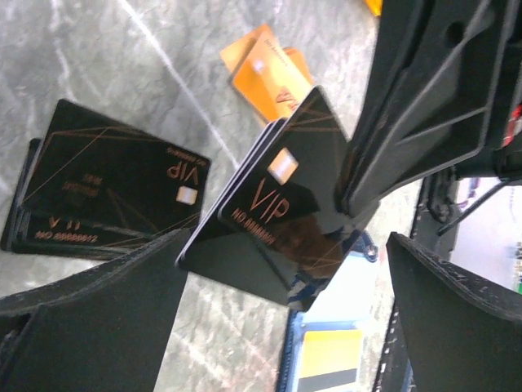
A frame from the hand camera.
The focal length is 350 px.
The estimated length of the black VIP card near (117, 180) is 8.5 cm.
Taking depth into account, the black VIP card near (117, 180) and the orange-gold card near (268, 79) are 12.9 cm apart.
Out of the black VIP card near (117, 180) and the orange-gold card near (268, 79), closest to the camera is the black VIP card.
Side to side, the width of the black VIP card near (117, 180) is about 5.3 cm.
